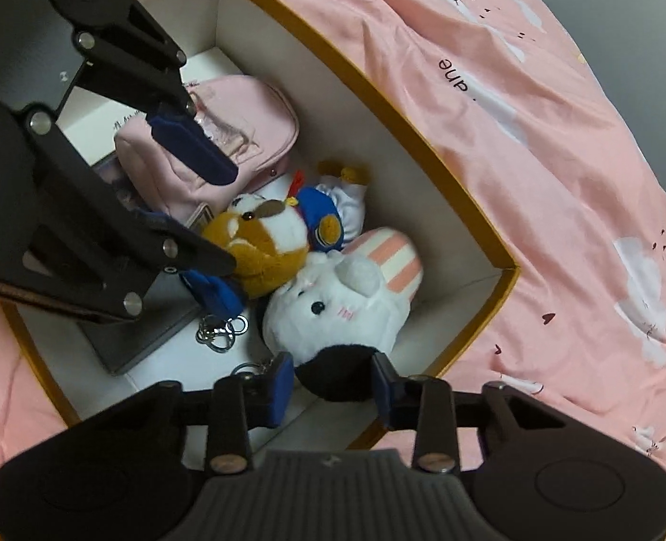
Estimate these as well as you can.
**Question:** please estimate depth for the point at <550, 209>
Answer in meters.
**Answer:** About 0.31 m

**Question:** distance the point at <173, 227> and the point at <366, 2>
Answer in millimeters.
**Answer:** About 373 mm

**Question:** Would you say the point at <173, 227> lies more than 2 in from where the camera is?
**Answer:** Yep

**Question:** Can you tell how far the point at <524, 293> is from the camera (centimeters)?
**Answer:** About 30 cm

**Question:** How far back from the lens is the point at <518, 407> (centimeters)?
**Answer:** About 7 cm

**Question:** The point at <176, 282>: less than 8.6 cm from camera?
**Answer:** Nope

